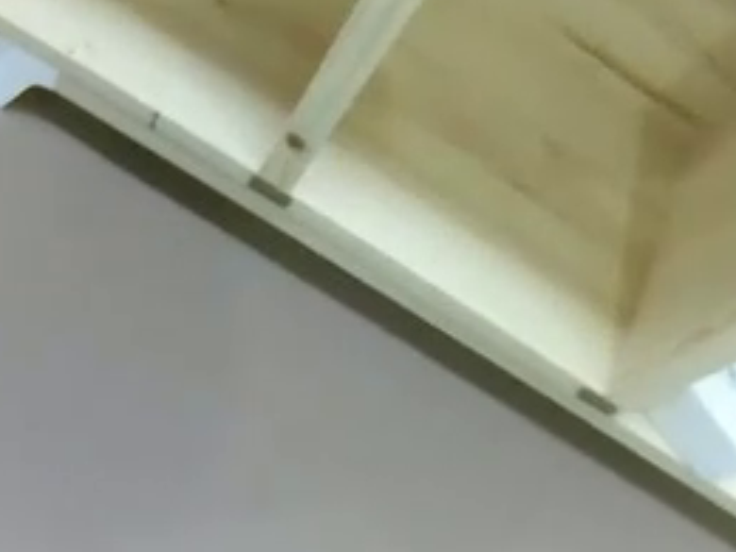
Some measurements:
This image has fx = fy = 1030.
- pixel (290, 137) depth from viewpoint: 0.431 m
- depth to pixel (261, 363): 0.503 m
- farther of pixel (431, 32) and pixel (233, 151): pixel (431, 32)
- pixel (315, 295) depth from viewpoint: 0.529 m
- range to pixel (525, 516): 0.523 m
